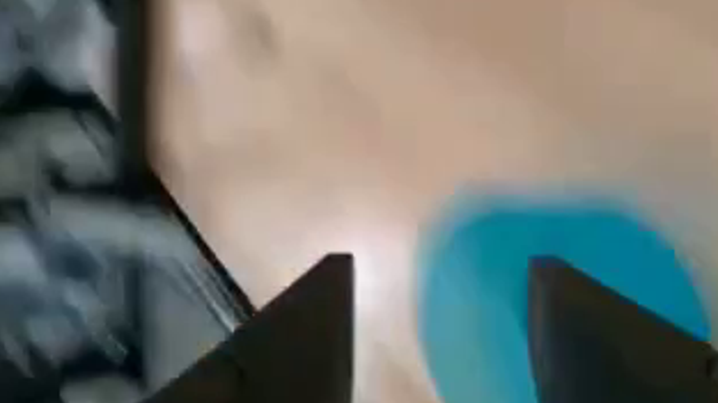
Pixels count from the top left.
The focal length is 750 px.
Does the gap between the lens and the teal bowl @ (482, 319) exceed 20 cm? -> yep
nearer the camera? the spot at (5, 273) or the spot at (521, 131)
Use a full sentence. -> Comparing the spot at (5, 273) with the spot at (521, 131), the nearer to the camera is the spot at (521, 131).
Report the point-to-point distance between the spot at (115, 202) and the teal bowl @ (482, 319). Round it. Use a full sentence. -> Measured in 3D, the distance from the spot at (115, 202) to the teal bowl @ (482, 319) is 48 cm.
